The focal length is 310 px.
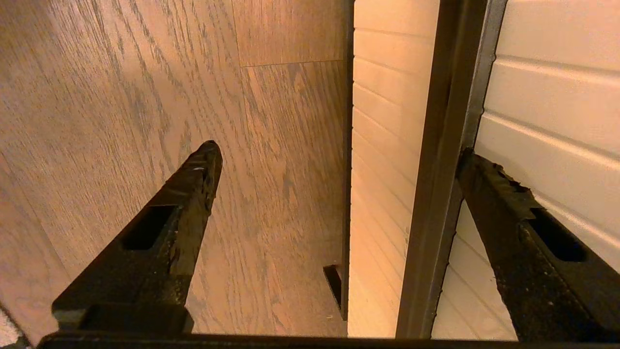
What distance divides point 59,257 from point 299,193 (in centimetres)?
31.5

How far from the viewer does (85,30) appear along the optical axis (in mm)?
297

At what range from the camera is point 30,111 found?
31.4 centimetres

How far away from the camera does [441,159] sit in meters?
0.151

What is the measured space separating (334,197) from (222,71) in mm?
233

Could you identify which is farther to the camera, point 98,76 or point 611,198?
point 98,76

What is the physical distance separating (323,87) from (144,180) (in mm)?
246

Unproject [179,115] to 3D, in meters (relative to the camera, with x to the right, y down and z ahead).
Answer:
(-0.148, -0.069, 0.355)

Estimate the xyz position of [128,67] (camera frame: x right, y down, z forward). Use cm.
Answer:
(-18.7, -11.1, 32.0)

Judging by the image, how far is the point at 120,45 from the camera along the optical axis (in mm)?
310

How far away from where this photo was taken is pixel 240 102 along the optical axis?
36.7 centimetres

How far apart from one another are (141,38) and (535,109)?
1.119 ft

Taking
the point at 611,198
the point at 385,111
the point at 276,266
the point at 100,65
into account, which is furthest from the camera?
the point at 276,266

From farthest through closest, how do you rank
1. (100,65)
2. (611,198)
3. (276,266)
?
(276,266)
(100,65)
(611,198)

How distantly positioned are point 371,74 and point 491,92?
117mm

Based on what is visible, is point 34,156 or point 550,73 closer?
point 550,73

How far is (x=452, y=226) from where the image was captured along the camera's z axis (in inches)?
6.36

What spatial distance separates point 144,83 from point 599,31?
36.0 cm

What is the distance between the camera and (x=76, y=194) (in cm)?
36.2

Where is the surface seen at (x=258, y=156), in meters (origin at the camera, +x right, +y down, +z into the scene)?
(-0.066, -0.024, 0.404)

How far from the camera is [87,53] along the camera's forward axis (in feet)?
1.002

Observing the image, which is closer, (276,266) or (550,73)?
(550,73)

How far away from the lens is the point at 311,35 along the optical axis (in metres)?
0.355
